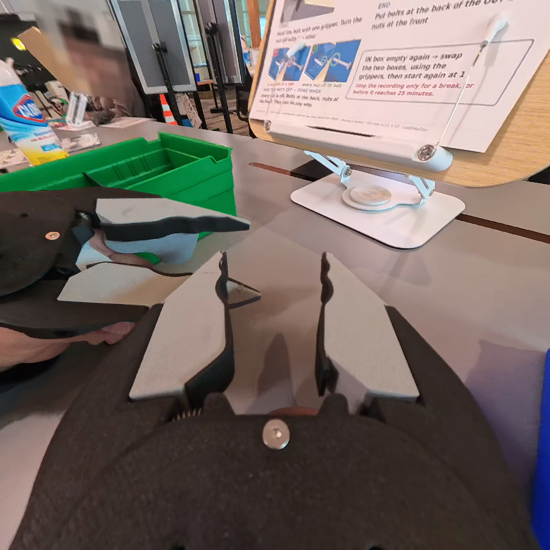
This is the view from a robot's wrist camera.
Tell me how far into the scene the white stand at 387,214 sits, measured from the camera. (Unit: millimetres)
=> 335
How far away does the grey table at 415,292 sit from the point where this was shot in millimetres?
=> 234
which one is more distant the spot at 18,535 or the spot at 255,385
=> spot at 255,385
